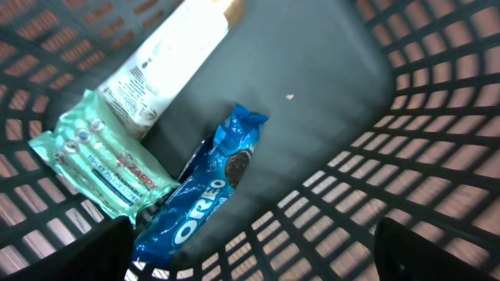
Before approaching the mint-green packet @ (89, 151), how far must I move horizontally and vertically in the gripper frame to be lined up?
Left by 147 mm; down by 37 mm
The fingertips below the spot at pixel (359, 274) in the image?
No
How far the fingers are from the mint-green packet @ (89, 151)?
201 mm
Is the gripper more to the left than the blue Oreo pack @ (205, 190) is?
No
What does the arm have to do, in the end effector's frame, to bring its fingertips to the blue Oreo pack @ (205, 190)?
Left by 46 mm; down by 89 mm; forward by 142 mm
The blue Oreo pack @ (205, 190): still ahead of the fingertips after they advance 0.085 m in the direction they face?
Yes
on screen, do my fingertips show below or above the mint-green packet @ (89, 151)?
Below
